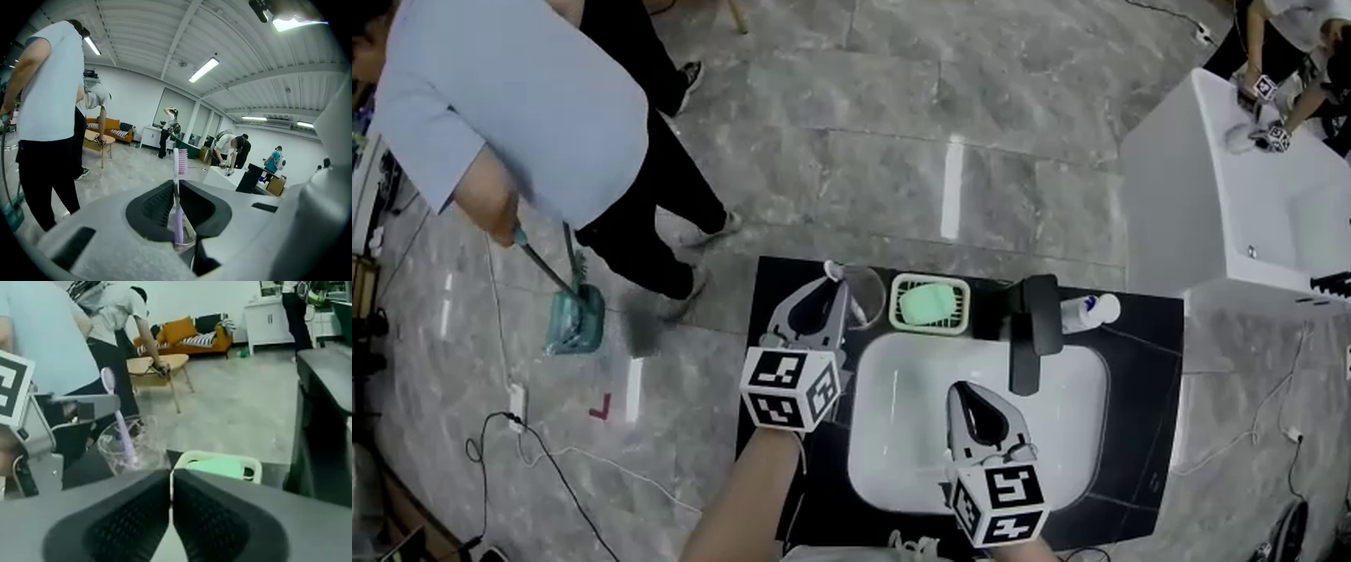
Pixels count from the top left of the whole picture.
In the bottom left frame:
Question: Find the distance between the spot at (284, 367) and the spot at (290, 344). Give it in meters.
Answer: 0.952 meters

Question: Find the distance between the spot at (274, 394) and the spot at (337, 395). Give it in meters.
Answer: 1.899 meters

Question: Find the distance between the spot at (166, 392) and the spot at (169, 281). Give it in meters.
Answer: 2.296 meters

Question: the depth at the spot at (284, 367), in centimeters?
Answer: 216.7 centimeters

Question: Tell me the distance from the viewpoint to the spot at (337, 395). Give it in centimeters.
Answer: 10.4 centimeters

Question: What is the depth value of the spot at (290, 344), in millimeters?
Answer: 2733 millimeters

